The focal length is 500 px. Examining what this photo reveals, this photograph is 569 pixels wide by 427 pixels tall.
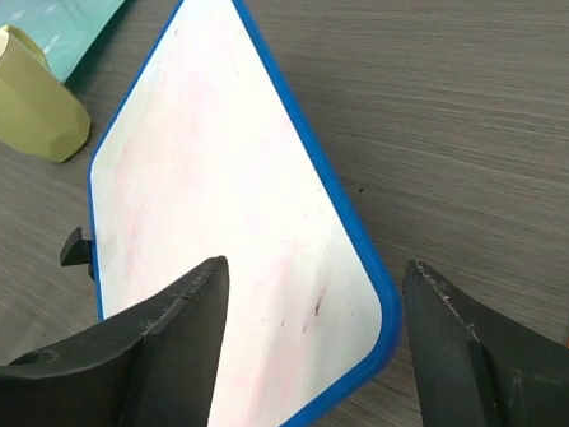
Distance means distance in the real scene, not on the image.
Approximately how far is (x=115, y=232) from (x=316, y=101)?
184 millimetres

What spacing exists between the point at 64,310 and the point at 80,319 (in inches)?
0.92

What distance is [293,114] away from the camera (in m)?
0.217

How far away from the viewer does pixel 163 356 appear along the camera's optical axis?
0.094m

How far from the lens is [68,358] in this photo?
7.9 centimetres

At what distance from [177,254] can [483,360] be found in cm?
21.6

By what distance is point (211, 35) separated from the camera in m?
0.297

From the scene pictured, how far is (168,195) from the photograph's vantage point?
0.299 m

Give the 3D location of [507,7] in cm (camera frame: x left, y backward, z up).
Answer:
(-16.9, -36.5, 15.7)

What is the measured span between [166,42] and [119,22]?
1.040 feet

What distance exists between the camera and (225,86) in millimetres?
268

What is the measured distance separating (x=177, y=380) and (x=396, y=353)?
199mm

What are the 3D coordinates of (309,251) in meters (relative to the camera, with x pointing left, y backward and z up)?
(-0.010, -0.190, -0.015)

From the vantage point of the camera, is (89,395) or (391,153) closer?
(89,395)

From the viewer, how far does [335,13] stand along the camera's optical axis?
45.1cm

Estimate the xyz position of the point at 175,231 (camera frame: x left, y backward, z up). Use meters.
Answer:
(0.061, -0.284, -0.010)

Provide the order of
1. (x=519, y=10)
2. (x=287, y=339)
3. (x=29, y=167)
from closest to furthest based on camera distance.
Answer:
(x=287, y=339) → (x=519, y=10) → (x=29, y=167)

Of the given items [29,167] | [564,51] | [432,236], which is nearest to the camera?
[432,236]

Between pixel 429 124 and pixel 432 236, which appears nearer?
pixel 432 236

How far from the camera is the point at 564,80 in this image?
0.312 m

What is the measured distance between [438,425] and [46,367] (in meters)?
0.076

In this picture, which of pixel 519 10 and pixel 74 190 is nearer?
pixel 519 10

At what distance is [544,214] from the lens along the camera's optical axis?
0.907ft
